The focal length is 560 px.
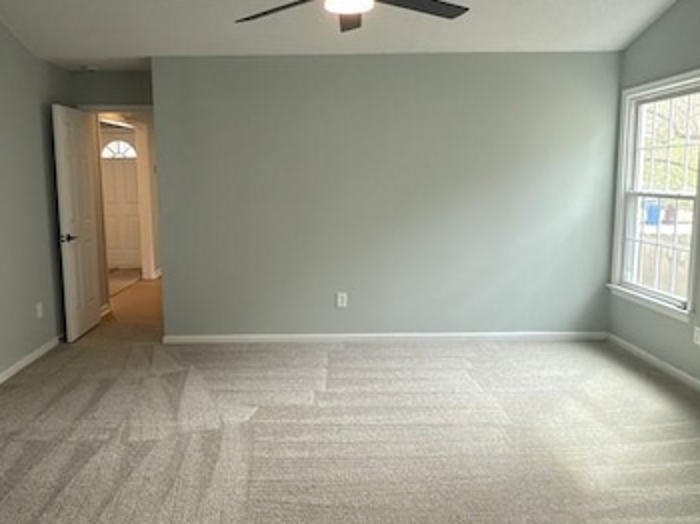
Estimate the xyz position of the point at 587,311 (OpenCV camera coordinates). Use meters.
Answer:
(2.07, 0.43, 5.10)

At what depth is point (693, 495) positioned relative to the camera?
267cm

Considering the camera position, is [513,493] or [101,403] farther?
[101,403]

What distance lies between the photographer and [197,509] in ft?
8.00

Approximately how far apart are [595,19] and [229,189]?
310cm

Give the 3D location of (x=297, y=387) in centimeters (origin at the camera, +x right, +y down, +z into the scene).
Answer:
(-39, 88, 390)

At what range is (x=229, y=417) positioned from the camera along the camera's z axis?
3.40 m

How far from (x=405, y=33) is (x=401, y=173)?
1113 mm

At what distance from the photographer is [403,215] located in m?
4.88

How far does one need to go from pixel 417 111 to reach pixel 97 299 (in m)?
3.63

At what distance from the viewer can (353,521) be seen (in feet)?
7.86

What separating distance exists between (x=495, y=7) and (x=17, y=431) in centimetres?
417

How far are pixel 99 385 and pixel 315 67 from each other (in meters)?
3.02

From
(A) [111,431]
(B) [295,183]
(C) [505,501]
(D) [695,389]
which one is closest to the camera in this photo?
(C) [505,501]

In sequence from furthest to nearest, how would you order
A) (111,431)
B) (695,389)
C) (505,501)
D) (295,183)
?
(295,183), (695,389), (111,431), (505,501)

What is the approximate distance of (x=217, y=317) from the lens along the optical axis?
489 cm

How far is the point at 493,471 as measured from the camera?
2.84 metres

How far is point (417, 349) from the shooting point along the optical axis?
4.86 metres

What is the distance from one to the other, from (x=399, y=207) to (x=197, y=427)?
8.35ft

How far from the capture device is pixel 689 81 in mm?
3970

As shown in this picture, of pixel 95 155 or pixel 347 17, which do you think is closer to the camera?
pixel 347 17

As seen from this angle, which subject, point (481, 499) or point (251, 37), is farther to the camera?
point (251, 37)

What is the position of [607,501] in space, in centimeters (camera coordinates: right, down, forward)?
(114, 108, 260)
